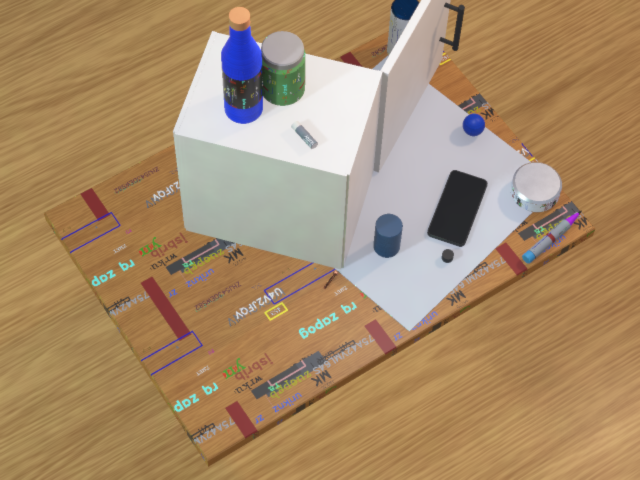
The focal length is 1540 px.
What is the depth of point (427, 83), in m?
2.75
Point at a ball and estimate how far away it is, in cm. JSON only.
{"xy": [473, 125], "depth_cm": 268.1}
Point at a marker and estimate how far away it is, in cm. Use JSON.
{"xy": [549, 238], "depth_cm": 259.4}
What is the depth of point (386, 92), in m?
2.46
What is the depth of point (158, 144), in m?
3.62
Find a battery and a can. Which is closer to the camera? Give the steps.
Battery: pixel (304, 135), depth ≈ 233.7 cm
Can: pixel (536, 187), depth ≈ 262.2 cm
Comparison: 233.7 < 262.2
Answer: battery
